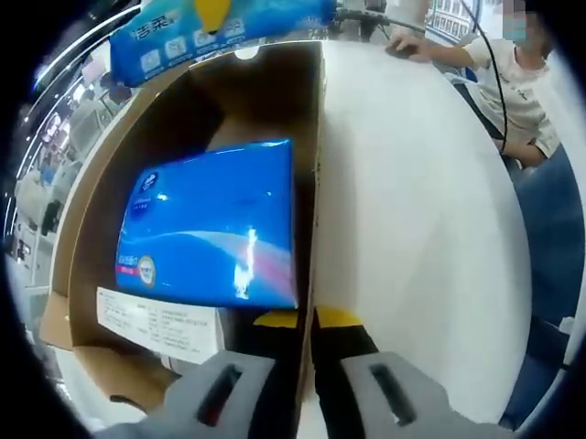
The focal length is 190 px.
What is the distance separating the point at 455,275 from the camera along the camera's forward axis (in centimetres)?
12.0

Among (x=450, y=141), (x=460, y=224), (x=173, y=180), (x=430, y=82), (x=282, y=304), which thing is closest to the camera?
(x=282, y=304)

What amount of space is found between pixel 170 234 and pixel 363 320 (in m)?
0.134

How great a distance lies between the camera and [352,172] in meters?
0.167

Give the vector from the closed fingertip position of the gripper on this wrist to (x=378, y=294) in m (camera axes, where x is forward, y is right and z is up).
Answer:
(0.001, 0.057, -0.001)

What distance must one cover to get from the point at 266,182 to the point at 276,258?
3.9 cm

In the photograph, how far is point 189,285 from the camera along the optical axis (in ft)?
0.257

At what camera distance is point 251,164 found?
0.103 meters

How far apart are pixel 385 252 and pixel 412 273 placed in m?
0.027

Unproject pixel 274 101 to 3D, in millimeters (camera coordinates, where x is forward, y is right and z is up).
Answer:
(189, -33, 138)

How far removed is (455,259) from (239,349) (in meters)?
0.169

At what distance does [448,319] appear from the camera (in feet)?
0.353

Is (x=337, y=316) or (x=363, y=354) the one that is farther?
(x=337, y=316)

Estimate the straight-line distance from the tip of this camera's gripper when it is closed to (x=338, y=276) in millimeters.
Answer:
31

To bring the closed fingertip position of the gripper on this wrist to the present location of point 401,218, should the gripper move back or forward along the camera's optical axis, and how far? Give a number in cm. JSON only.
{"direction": "forward", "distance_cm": 2.1}

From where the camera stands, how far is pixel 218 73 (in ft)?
0.501

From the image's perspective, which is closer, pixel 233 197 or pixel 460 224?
pixel 233 197

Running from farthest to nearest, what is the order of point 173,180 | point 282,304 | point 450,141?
1. point 450,141
2. point 173,180
3. point 282,304

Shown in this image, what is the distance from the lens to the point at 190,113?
0.169 m

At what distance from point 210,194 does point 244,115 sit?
0.163m

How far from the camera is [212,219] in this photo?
3.49 inches

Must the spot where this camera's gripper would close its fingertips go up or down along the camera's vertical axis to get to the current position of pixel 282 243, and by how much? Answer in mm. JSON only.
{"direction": "up", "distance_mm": 41}

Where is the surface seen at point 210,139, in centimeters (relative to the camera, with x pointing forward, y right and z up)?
(20.1, -11.3, 10.1)

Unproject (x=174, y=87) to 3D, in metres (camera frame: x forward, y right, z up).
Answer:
(0.132, -0.136, 0.143)

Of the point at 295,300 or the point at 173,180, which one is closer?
the point at 295,300

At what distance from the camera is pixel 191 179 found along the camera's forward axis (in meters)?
0.101

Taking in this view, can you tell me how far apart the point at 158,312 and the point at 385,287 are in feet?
0.469
